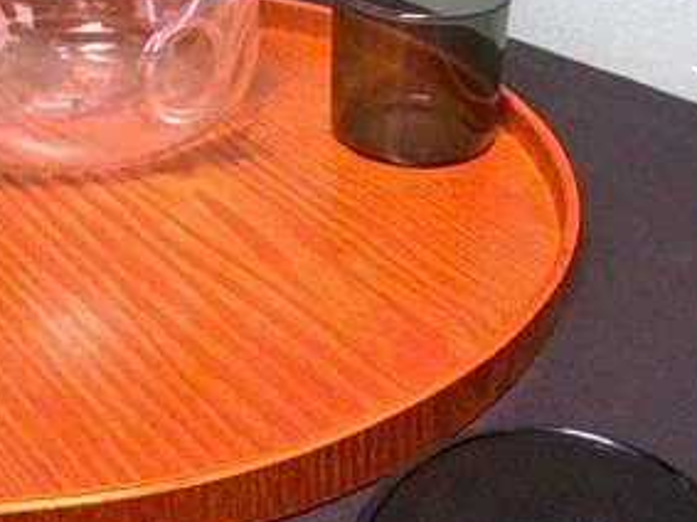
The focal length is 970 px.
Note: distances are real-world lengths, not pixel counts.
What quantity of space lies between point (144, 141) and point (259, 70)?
11.8 centimetres

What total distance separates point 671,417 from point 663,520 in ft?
0.32

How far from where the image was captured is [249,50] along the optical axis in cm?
34.9

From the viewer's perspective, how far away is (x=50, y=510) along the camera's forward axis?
20.6cm

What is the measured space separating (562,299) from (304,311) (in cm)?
8.0

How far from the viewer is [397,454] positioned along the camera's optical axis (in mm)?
240

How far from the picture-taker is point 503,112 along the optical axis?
1.315ft

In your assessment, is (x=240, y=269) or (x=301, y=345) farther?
(x=240, y=269)

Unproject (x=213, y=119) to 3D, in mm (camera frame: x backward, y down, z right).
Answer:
(-350, -48, -45)

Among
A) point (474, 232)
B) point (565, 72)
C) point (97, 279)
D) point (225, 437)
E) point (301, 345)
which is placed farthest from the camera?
point (565, 72)

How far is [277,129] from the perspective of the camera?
39.6 cm

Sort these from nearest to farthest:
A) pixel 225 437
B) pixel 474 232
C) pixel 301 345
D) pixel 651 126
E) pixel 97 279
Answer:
pixel 225 437
pixel 301 345
pixel 97 279
pixel 474 232
pixel 651 126

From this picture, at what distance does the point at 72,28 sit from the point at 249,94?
112 mm

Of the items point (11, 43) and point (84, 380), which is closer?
point (84, 380)

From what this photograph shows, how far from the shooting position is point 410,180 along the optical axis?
0.36m

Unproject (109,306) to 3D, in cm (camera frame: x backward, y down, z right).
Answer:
(-29.2, 1.4, -6.7)

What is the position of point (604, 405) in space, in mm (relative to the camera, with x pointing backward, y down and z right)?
(-265, 41, 72)

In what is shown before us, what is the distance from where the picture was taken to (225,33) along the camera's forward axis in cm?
31.9

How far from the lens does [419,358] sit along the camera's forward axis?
274mm

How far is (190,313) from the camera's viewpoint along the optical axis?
29.0 cm

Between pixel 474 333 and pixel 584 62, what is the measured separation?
0.875 feet

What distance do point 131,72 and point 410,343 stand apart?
12.9 centimetres

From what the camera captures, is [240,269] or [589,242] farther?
[589,242]
